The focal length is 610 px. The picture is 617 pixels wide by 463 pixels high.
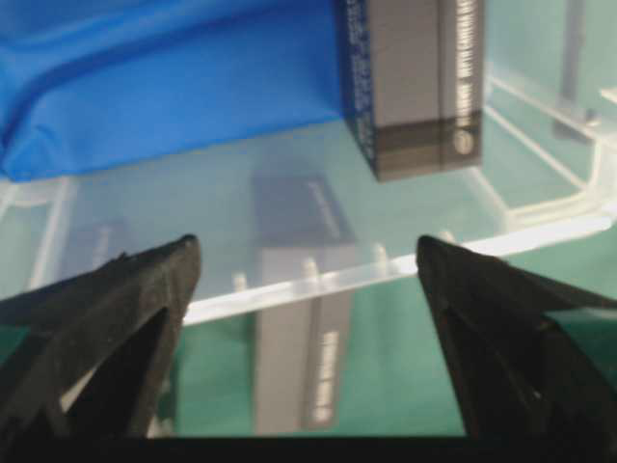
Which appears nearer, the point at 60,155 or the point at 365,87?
the point at 365,87

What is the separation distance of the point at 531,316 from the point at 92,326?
2.94 inches

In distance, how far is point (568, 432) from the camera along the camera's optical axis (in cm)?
8.5

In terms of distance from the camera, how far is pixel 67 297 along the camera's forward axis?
4.51 inches

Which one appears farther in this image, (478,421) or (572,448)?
(478,421)

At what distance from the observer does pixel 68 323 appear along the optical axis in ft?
0.33

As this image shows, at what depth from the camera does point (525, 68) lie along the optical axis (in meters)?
0.33

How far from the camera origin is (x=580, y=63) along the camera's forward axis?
11.31 inches

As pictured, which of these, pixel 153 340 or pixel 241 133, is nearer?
pixel 153 340

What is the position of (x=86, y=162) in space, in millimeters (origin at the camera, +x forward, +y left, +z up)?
(354, 122, 37)

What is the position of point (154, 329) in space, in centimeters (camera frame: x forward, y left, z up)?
(14.3, 3.3, -2.4)

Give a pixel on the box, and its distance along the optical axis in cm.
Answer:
(410, 87), 27.2 cm

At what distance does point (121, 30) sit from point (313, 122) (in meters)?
0.12

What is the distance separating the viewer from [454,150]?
0.950 feet

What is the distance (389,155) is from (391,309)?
222 mm

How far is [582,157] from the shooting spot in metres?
0.28

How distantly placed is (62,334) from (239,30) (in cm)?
26.6

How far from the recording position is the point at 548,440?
3.44 inches
